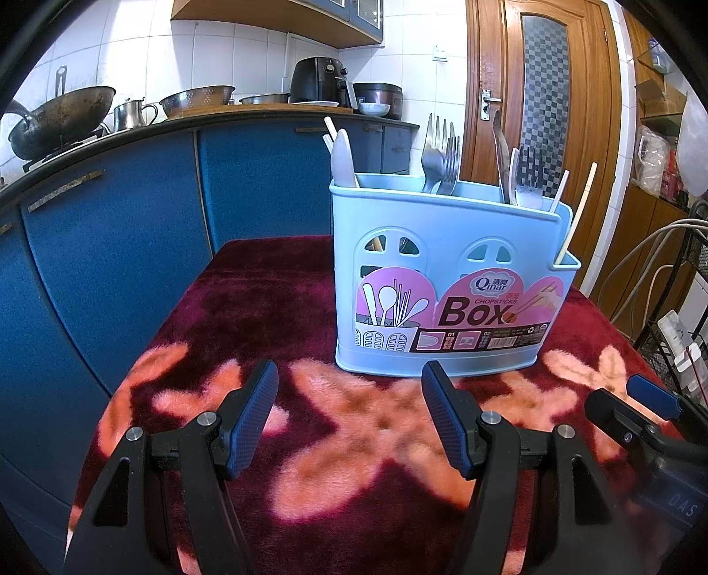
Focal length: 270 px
### I'm trying to tell which is farther from the camera, the spot at <178, 392> or the spot at <152, 217>.
The spot at <152, 217>.

### I'm trying to tell which is farther from the camera, the spot at <371, 123> or the spot at <275, 484>.
The spot at <371, 123>.

### I'm trying to tell which is farther from the camera, the spot at <274, 391> or the spot at <487, 167>.
The spot at <487, 167>.

### How far away does the spot at <400, 181> sit from the point where this was shot? Give it in cm.
Approximately 18.6 cm.

### Checking: how far is the spot at <178, 392> from the spot at <487, 167>? Give it in cm.
Approximately 154.5 cm.

### Roughly how far is the spot at <152, 217> from the spot at <274, 391> in the actual scene? Give it in cm.
Approximately 48.5 cm.

